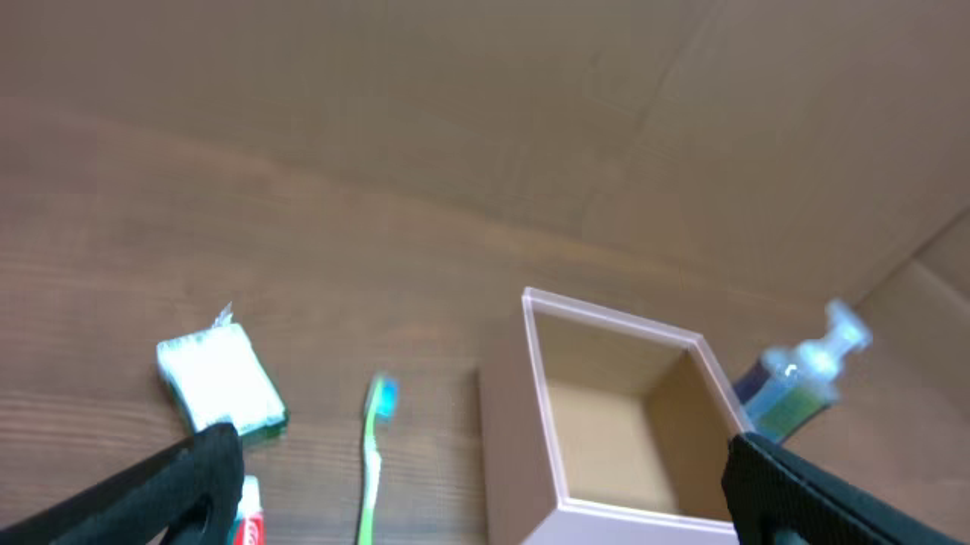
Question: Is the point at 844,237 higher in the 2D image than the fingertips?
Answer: Yes.

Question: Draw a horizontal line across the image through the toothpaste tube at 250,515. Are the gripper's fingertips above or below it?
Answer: In the image, the gripper's fingertips are above the toothpaste tube at 250,515.

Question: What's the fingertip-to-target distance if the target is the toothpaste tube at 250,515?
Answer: I'd put it at 260 mm.

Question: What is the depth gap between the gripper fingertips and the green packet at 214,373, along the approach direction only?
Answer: Something like 203 mm.

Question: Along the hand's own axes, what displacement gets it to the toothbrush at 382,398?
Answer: It's 84 mm left, 193 mm down and 242 mm forward in the gripper's frame.

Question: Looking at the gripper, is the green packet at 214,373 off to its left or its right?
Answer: left

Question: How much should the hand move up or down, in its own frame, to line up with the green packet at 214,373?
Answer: It's 139 mm down in the gripper's frame.

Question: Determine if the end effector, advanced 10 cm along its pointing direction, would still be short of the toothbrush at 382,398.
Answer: yes

